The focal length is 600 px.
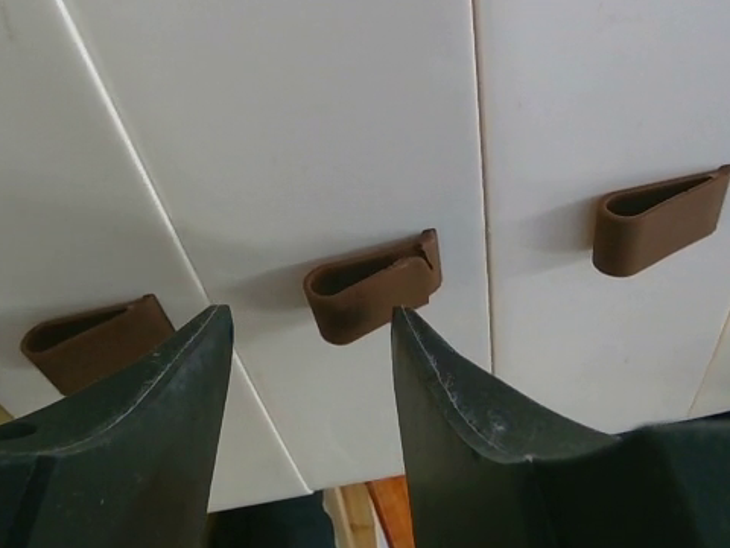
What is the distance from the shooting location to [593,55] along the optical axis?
0.426ft

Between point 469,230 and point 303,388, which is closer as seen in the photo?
point 469,230

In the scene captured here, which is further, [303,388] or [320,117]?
[303,388]

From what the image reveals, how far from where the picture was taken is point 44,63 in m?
0.113

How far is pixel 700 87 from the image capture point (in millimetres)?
139

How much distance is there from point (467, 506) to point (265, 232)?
3.81 inches

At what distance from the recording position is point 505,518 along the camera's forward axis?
0.178 ft

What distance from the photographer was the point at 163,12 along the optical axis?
4.34 inches

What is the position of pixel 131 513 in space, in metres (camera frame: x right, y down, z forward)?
(-0.030, 0.031, 0.077)

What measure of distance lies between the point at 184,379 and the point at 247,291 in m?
0.063

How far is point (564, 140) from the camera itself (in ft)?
0.473

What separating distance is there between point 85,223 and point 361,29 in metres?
0.080

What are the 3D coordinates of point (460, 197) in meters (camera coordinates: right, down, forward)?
(0.024, -0.020, 0.151)

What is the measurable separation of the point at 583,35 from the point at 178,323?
126 mm

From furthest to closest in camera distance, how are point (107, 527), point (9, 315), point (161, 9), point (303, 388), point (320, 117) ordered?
point (303, 388) → point (9, 315) → point (320, 117) → point (161, 9) → point (107, 527)

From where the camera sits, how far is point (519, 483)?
4.9cm

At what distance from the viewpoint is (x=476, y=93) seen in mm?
132

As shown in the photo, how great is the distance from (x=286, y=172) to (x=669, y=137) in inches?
3.72

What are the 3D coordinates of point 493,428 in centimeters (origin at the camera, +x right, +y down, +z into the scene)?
(1.6, 1.9, 7.7)

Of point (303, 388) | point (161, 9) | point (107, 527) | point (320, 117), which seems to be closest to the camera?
point (107, 527)

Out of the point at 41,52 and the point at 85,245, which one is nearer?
the point at 41,52

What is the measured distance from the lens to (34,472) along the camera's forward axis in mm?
52

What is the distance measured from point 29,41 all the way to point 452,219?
104 mm
